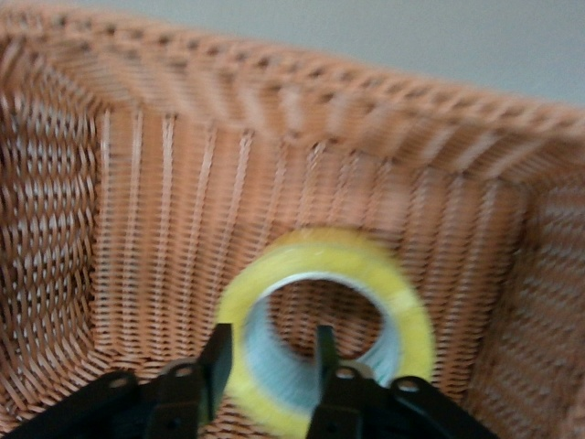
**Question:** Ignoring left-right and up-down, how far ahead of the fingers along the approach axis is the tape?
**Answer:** 1.2 in.

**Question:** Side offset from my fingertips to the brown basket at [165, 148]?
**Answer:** 2.9 in to the left.

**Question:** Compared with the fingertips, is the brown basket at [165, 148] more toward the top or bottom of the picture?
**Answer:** Top.

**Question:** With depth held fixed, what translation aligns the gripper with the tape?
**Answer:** 0.1 in to the left, 1.2 in down.

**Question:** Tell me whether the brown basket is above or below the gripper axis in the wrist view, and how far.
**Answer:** 4.1 in up.

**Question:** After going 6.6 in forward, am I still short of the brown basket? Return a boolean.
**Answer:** False

